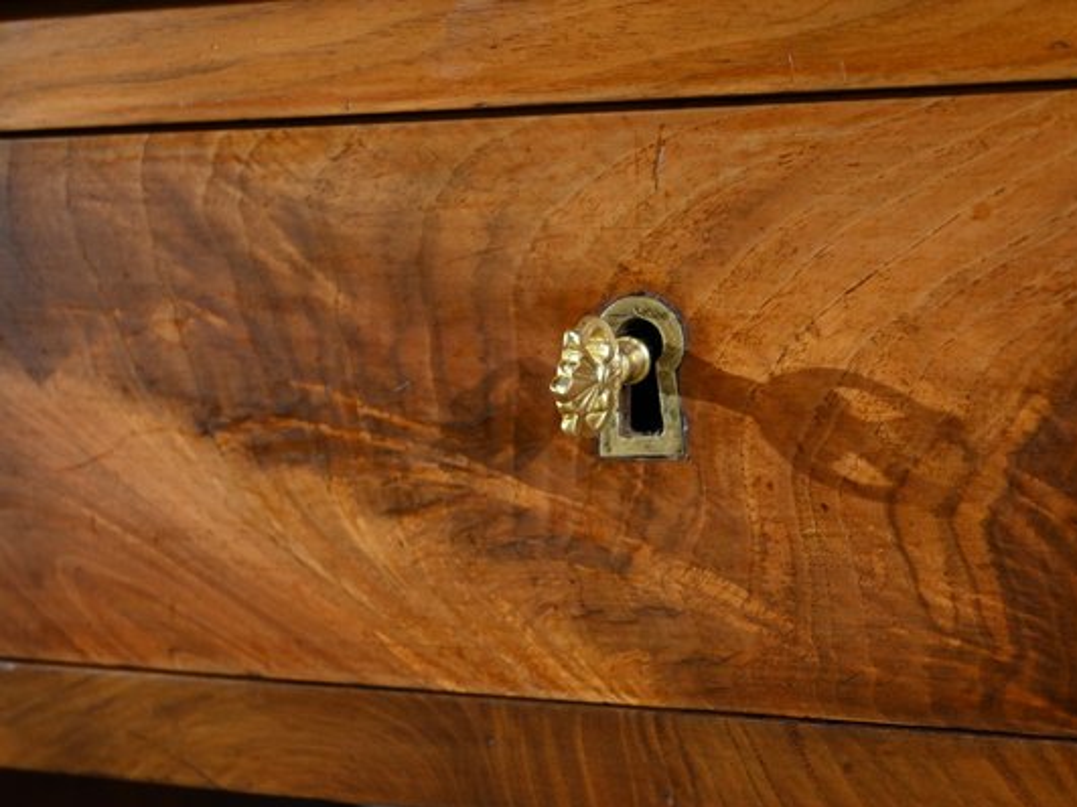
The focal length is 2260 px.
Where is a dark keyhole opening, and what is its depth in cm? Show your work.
Pixel: (648, 386)
Edges: (643, 319), (643, 432)
Apparent span = 432 - 319 = 113 px
Actual span ≈ 2.2 cm
Distance from the camera = focal length · actual span / apparent span = 2260 · 2.2 / 113 = 44.0 cm
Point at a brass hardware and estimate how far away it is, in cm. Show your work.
Pixel: (623, 380)
Edges: (621, 299), (625, 457)
Apparent span = √((625 - 621)² + (457 - 299)²) = 158 px
Actual span ≈ 3.0 cm
Distance from the camera = focal length · actual span / apparent span = 2260 · 3.0 / 158 = 42.9 cm
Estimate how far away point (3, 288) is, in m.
0.48
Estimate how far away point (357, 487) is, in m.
0.46
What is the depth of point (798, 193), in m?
0.43
